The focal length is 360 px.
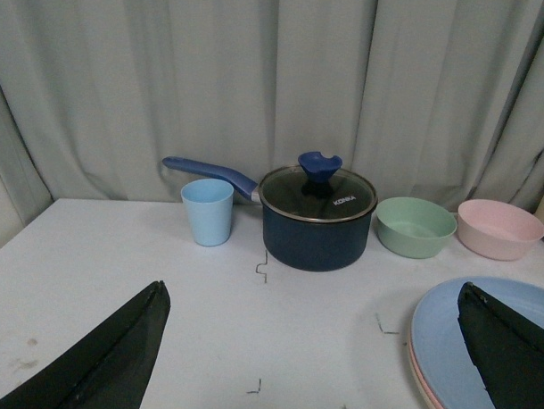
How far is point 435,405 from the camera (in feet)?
1.02

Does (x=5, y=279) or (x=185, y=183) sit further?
(x=185, y=183)

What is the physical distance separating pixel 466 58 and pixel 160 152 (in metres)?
0.48

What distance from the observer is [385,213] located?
23.43 inches

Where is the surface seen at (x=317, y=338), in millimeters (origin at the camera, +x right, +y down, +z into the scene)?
(51, 153, 402)

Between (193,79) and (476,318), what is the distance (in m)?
0.49

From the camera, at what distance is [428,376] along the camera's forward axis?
1.071 ft

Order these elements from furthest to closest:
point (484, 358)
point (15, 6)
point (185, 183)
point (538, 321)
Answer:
point (185, 183), point (15, 6), point (538, 321), point (484, 358)

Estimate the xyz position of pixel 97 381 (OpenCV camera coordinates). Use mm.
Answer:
(-34, 34, 68)

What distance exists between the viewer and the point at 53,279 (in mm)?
487

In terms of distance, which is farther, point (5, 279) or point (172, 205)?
point (172, 205)

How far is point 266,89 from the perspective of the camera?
1.708ft

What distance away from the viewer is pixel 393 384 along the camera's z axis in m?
0.35

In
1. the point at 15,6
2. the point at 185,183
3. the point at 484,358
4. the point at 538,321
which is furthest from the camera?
the point at 185,183

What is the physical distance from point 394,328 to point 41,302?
0.44 meters

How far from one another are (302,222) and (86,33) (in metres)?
0.38

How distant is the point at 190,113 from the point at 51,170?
28.5cm

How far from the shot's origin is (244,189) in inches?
21.46

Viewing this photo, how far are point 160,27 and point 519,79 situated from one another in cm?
51.8

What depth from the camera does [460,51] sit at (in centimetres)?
49.2

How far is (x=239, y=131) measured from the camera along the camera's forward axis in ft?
1.82

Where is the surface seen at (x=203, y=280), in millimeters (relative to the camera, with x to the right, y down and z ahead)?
(-93, 104, 486)

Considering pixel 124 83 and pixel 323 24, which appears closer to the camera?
pixel 323 24
